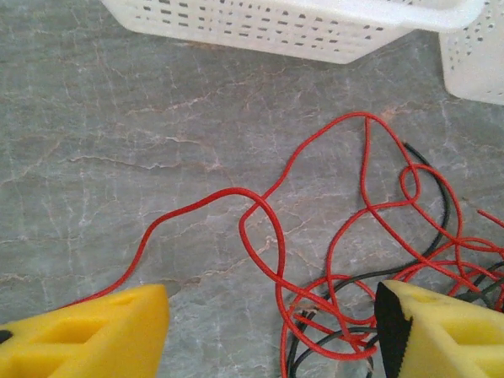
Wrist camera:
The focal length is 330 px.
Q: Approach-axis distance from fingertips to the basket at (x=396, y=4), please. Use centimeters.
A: 13.3 cm
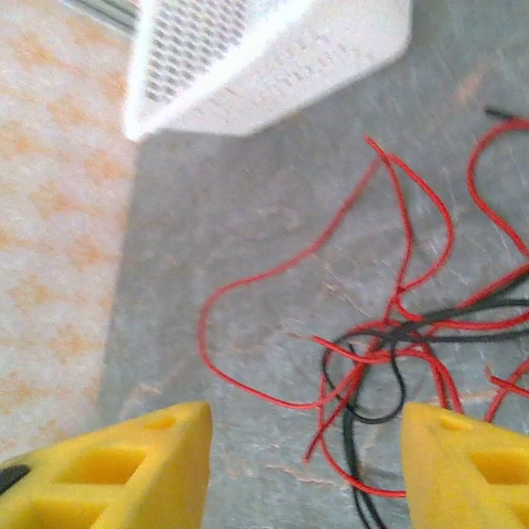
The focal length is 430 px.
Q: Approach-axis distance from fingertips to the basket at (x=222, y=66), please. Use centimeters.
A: 20.3 cm
